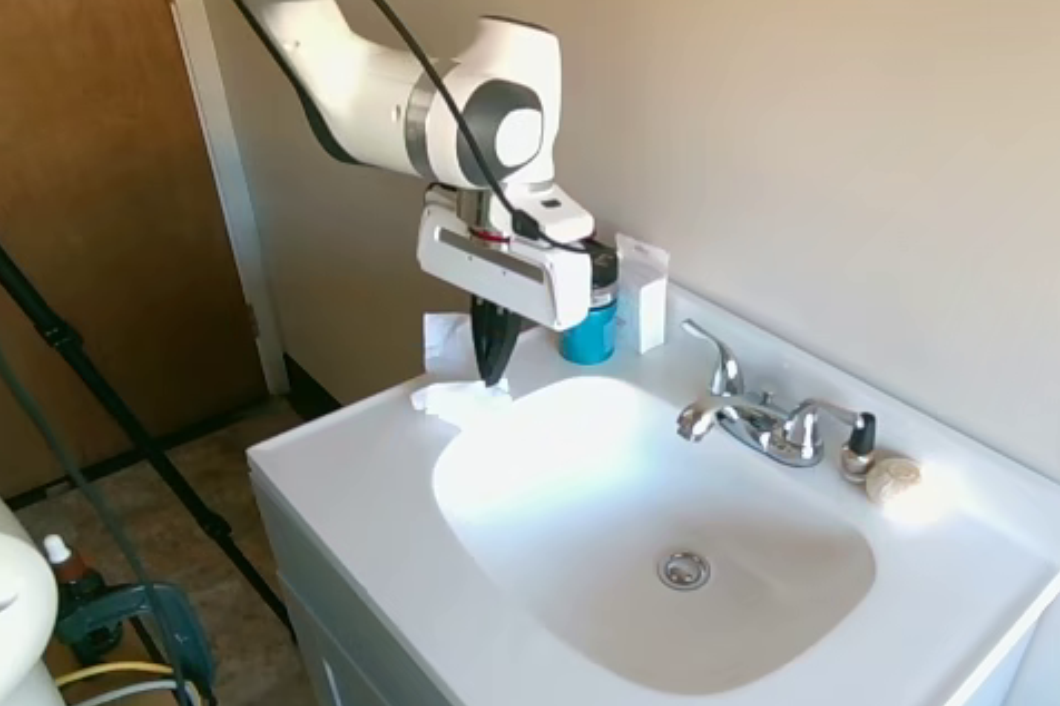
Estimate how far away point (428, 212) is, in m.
0.860
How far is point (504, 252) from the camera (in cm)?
81.5
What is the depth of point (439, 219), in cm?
85.2
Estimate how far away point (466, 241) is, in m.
0.842
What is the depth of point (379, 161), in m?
0.705
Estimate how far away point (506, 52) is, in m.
0.705
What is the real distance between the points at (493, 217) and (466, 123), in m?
0.129
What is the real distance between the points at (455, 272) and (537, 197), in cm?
13.0
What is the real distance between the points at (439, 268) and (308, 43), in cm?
27.8
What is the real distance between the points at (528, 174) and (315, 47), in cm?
20.1
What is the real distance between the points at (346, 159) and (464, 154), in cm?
12.4
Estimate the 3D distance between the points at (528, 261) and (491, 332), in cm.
10.0
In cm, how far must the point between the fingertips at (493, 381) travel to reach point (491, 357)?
3.5
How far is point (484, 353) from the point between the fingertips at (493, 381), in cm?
3.6
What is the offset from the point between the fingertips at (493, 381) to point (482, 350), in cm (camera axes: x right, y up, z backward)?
-0.7, 3.1, 2.0
